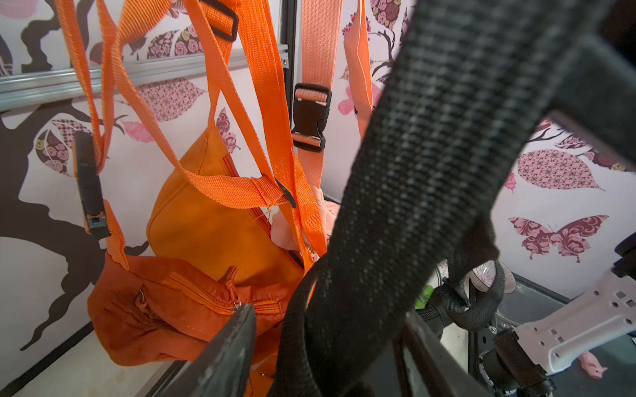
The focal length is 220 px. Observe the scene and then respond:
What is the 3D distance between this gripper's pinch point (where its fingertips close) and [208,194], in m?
0.105

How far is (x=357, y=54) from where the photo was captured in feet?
0.948

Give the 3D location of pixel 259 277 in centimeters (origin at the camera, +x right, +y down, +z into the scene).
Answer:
(-10.1, 13.4, 36.5)

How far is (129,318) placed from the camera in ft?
0.782

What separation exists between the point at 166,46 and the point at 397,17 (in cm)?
52.1

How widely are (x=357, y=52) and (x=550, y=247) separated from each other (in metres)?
0.753

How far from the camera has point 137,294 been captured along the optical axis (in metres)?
0.241

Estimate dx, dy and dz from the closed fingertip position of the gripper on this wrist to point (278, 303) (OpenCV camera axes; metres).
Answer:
(-0.063, 0.106, 0.233)

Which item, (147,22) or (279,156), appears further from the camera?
(279,156)

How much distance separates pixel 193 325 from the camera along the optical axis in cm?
27.6

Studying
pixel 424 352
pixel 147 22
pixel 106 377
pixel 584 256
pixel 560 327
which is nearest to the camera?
pixel 424 352

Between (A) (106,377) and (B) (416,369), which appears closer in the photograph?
(B) (416,369)

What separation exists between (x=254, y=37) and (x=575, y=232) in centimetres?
84.7

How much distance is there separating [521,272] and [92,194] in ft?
3.214

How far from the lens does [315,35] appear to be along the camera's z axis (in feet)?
0.740

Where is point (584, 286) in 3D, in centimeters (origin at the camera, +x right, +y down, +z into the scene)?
(74.5, 25.6, 62.7)

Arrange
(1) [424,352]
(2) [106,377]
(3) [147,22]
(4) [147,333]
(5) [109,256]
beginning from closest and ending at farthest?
(1) [424,352]
(3) [147,22]
(5) [109,256]
(4) [147,333]
(2) [106,377]

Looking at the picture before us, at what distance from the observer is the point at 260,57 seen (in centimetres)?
20.5

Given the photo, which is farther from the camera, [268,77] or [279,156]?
[279,156]

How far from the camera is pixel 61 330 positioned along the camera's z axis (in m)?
0.441

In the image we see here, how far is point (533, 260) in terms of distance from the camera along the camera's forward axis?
0.659 meters

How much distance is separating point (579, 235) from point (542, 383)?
0.409 m

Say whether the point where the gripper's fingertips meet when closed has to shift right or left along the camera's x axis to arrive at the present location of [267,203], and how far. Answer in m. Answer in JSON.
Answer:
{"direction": "left", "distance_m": 0.046}

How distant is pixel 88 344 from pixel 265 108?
56.7 centimetres

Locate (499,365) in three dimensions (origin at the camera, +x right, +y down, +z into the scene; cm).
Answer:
(36.0, 33.1, 44.7)

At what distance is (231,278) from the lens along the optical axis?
1.138 feet

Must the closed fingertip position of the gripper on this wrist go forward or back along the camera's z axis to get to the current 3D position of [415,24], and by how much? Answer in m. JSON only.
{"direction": "back", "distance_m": 0.058}
